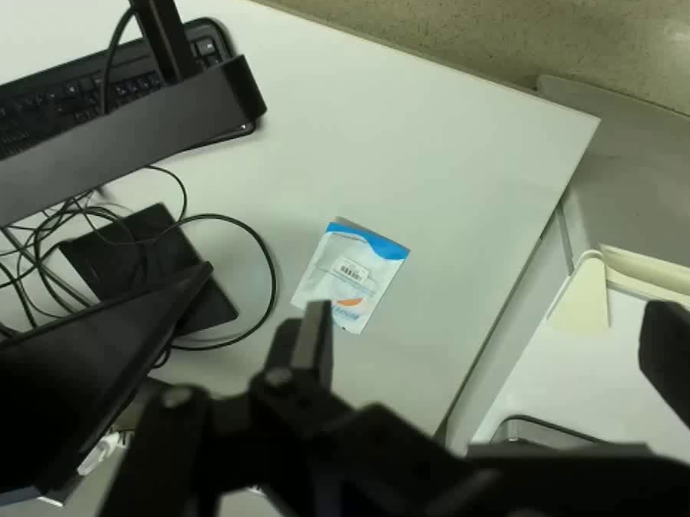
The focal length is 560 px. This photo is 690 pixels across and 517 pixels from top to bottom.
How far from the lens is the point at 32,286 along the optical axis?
3.634ft

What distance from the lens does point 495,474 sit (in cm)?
8.1

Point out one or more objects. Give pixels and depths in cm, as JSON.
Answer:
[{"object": "coffee maker", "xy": [539, 429], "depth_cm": 80.2}, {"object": "packet", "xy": [351, 278], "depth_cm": 93.7}]

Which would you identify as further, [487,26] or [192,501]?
[487,26]

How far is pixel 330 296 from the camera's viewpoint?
3.178ft

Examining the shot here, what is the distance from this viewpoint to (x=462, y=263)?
34.26 inches

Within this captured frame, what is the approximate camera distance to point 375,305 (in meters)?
0.956

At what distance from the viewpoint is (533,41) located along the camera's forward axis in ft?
4.503

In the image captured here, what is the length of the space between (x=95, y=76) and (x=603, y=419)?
2.809 ft

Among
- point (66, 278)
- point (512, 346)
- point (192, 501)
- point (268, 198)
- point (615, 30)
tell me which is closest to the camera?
point (192, 501)

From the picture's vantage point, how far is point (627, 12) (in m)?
1.293

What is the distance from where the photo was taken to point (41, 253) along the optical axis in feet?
3.479

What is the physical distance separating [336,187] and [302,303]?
0.241 meters

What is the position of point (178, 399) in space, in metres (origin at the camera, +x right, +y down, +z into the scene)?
(-0.031, 0.026, 0.106)

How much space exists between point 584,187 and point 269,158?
46.5 cm

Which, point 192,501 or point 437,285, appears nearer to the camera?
point 192,501

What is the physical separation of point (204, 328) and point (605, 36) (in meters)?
1.142

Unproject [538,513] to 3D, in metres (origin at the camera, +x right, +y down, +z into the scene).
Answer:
(0.025, 0.033, 0.072)
